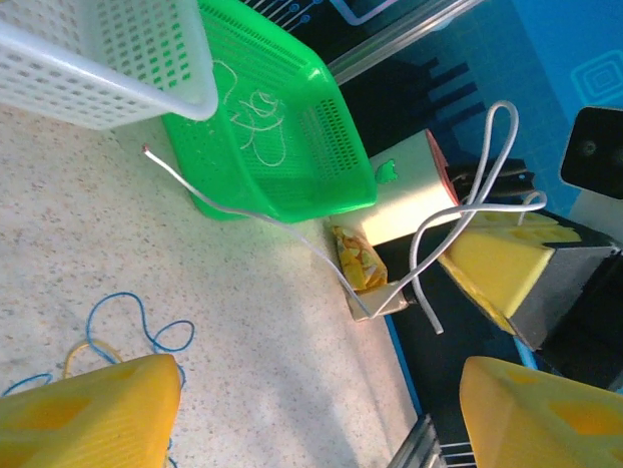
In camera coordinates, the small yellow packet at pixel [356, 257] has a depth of 62.3 cm.
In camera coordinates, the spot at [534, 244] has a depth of 16.3 cm.
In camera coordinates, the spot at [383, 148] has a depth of 82.1 cm.
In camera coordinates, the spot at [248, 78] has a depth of 56.9 cm.
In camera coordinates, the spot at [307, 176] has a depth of 65.7 cm.
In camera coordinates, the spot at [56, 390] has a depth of 7.3 cm.
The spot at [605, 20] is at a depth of 62.9 cm.
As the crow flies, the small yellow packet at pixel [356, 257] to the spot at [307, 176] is 15.7 cm.
